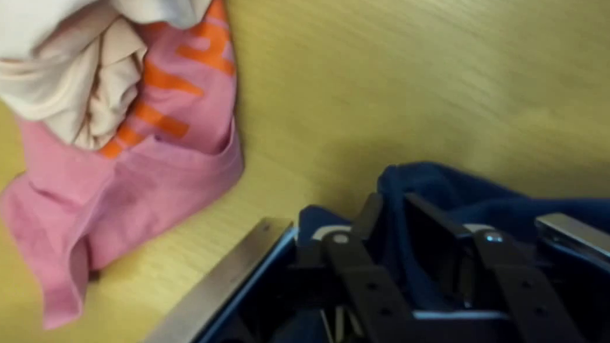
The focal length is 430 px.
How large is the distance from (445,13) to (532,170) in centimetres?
10.0

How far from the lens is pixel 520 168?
9.31 inches

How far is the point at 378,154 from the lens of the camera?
9.81 inches

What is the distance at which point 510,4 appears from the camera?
0.227 m

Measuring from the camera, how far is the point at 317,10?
0.802 ft

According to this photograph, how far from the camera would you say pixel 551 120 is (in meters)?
0.231

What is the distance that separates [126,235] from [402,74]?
188 millimetres

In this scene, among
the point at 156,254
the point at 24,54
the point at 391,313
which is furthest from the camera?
the point at 156,254

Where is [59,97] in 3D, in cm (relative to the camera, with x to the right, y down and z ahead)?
(-12.9, -3.9, 23.3)

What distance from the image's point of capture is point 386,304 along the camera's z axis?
0.090 m

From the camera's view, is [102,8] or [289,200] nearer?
[102,8]

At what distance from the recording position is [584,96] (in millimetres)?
226

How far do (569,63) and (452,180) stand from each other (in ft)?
0.291

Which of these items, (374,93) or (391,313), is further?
(374,93)

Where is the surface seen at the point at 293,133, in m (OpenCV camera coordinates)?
(-0.006, -0.023, 0.256)

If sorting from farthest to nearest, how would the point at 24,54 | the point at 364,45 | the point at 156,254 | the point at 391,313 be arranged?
the point at 156,254
the point at 364,45
the point at 24,54
the point at 391,313

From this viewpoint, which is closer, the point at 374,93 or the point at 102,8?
the point at 102,8

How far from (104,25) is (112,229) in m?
0.115

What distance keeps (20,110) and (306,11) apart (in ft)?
0.539

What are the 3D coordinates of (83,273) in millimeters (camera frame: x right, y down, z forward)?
(-135, 62, 266)

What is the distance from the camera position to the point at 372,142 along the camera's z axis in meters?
0.249

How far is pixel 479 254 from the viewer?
11.2 cm

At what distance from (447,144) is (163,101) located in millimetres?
164
